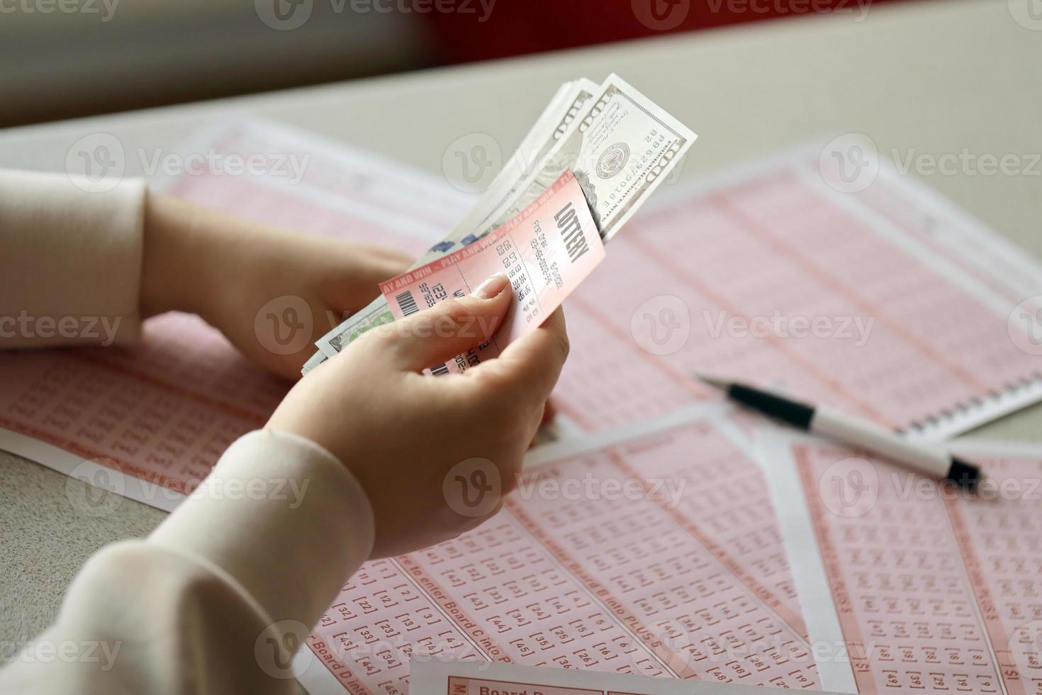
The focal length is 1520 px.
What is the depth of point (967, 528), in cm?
58.7
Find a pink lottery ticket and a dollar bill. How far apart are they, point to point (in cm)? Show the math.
Pink lottery ticket: at (518, 257), depth ≈ 52.8 cm
Dollar bill: at (558, 146), depth ≈ 55.1 cm
Offset across the image ≈ 4.4 cm
Depth offset = 55.1 - 52.8 = 2.3 cm
Distance = √(offset across the image² + depth offset²) = √(4.4² + 2.3²) = 5.0 cm
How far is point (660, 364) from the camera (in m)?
0.656
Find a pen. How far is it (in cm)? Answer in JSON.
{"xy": [853, 433], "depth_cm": 61.6}
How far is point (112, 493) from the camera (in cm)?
55.2
